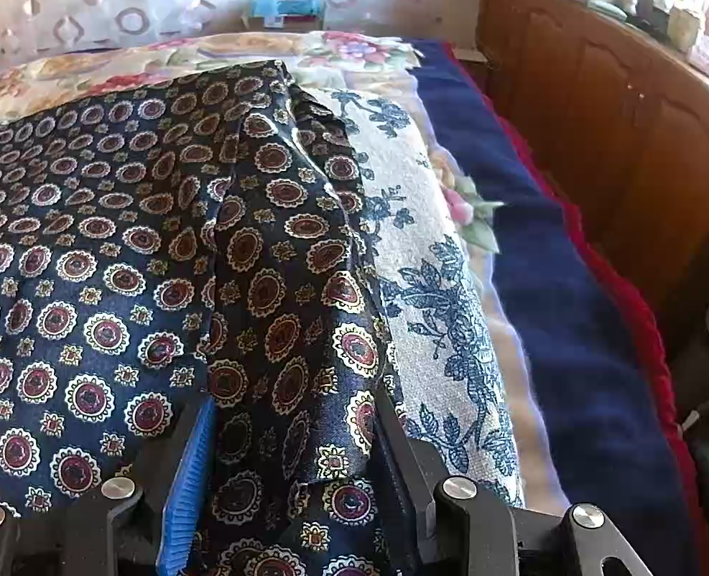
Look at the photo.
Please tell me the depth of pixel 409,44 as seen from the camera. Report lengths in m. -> 1.135 m
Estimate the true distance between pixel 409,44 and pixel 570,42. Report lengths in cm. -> 56.1 cm
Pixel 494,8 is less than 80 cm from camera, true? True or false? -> false
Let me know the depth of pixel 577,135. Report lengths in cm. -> 122.4 cm
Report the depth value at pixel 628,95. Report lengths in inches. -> 37.3 in
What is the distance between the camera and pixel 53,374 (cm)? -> 11.6 cm
